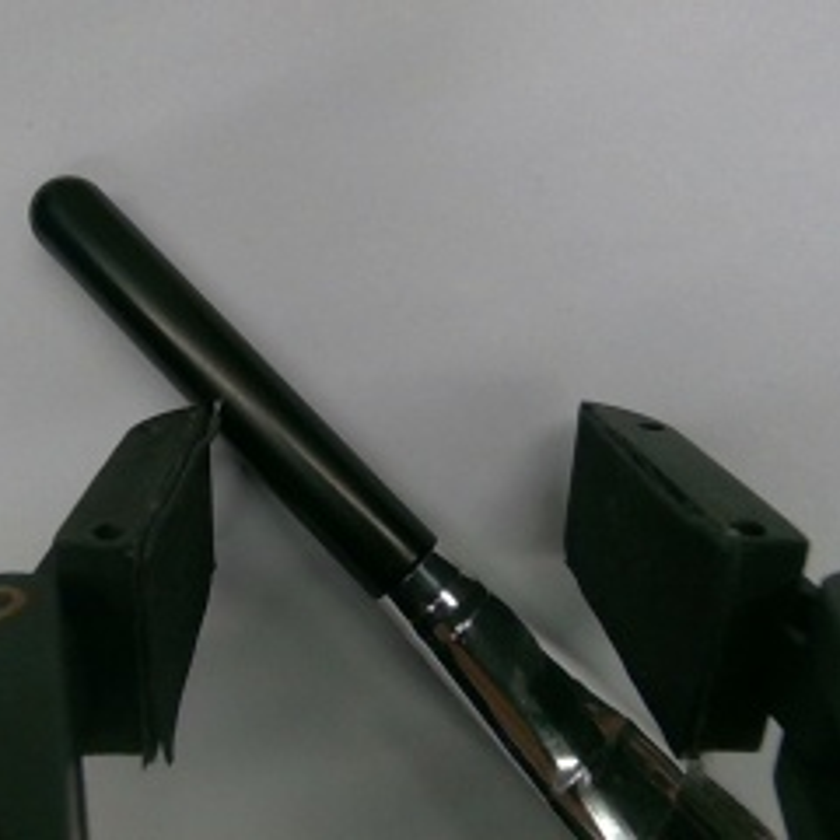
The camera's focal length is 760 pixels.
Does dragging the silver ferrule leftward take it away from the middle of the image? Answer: no
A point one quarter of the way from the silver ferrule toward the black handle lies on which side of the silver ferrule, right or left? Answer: left
